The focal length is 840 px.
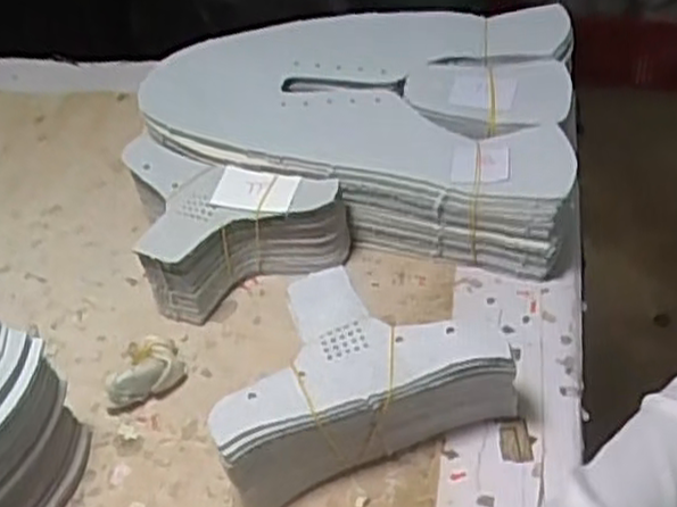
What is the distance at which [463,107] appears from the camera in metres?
0.493

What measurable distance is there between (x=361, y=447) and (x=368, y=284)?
0.118 meters

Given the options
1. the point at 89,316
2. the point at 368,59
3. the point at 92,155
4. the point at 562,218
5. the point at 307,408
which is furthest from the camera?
the point at 92,155

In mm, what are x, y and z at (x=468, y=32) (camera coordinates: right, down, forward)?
(87, -148, 559)

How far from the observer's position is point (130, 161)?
490 mm

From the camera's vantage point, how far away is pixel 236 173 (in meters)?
0.474

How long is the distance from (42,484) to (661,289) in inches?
53.35

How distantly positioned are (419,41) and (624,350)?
40.82 inches

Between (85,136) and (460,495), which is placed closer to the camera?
(460,495)

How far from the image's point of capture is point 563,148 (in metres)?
0.485

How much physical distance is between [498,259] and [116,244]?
0.230m

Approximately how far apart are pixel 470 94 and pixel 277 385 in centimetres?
23.1

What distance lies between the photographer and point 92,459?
0.410 metres

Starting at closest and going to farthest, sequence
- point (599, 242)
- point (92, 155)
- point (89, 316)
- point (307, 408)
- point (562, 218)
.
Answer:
1. point (307, 408)
2. point (562, 218)
3. point (89, 316)
4. point (92, 155)
5. point (599, 242)

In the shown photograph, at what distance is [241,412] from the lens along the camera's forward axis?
351mm

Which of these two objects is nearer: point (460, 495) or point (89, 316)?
point (460, 495)

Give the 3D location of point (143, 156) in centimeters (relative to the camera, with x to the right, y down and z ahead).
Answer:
(-11.0, -5.5, 48.6)

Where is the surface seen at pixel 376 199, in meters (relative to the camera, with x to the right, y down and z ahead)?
(0.021, -0.030, 0.466)

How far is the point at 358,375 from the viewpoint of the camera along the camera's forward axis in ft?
1.201

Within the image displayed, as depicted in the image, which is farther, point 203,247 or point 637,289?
point 637,289

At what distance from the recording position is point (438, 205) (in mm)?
452

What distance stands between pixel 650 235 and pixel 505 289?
1.185 m

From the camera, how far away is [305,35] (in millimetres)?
563
